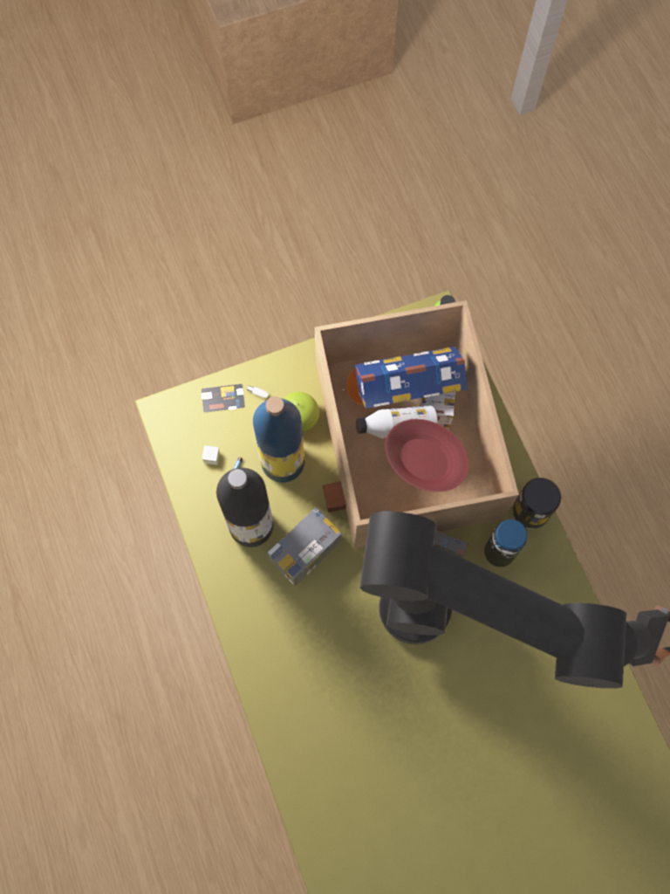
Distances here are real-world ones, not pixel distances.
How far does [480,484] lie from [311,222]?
1.445 m

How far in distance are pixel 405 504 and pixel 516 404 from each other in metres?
1.075

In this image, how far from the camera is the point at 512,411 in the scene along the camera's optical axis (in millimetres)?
2939

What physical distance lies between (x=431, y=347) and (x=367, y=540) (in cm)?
67.7

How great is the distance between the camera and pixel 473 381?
1.971 metres

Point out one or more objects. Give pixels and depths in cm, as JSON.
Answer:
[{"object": "bottle", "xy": [279, 439], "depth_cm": 176.6}, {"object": "box", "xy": [411, 377], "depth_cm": 190.1}]

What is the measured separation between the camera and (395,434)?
6.113 feet

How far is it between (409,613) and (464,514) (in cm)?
23.3

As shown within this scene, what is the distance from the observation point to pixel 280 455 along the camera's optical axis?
183.3cm

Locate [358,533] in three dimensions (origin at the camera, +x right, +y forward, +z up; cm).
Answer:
(4.3, 184.8, -16.1)

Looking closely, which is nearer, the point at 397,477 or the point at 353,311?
the point at 397,477

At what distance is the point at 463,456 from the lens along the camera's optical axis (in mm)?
1877

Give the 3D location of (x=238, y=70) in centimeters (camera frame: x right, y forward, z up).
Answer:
(-29.4, 304.2, 114.7)

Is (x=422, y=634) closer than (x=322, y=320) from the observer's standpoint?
Yes

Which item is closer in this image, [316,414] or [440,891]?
[440,891]

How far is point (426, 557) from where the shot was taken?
1.500m

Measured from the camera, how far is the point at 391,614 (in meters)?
1.774

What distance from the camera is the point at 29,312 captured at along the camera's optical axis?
3039 millimetres
